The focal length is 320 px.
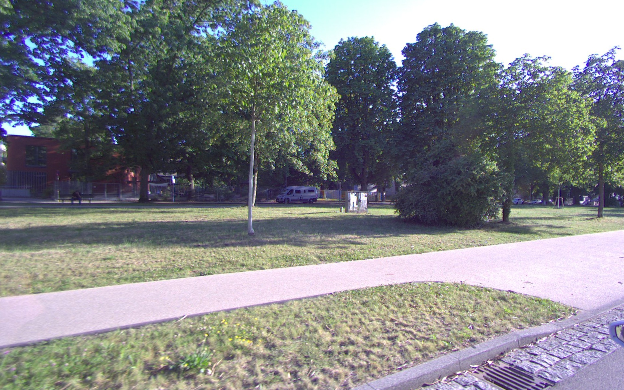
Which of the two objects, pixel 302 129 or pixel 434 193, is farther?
pixel 302 129

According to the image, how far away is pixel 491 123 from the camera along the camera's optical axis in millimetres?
12734

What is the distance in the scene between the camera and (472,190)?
11337mm

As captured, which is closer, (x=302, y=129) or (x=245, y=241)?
(x=245, y=241)

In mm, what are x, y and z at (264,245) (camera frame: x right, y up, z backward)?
(-1112, -1022, -7091)

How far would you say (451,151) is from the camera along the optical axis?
45.3 feet

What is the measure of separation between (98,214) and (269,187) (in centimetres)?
4352

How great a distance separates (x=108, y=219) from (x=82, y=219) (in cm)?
78

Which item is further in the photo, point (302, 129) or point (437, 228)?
point (302, 129)

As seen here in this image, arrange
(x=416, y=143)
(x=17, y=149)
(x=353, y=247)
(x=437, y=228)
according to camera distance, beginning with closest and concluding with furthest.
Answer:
(x=353, y=247)
(x=437, y=228)
(x=416, y=143)
(x=17, y=149)

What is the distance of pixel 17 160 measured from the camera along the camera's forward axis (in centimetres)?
4385

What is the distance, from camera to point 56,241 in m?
7.07

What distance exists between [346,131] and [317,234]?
97.5 ft

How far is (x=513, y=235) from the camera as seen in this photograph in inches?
430

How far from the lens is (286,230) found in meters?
9.41

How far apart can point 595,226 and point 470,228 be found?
7984 millimetres

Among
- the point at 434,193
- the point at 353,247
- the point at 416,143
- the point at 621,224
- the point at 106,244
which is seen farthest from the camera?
the point at 416,143

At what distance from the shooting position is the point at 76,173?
4247cm

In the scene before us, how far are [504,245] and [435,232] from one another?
1.95m

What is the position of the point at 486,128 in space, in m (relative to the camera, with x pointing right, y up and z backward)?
(6.89, 2.63, -12.80)

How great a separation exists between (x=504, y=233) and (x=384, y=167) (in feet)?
87.7

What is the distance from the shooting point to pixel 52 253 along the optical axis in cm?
562

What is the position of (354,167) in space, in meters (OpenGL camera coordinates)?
(4.90, 3.55, -39.50)
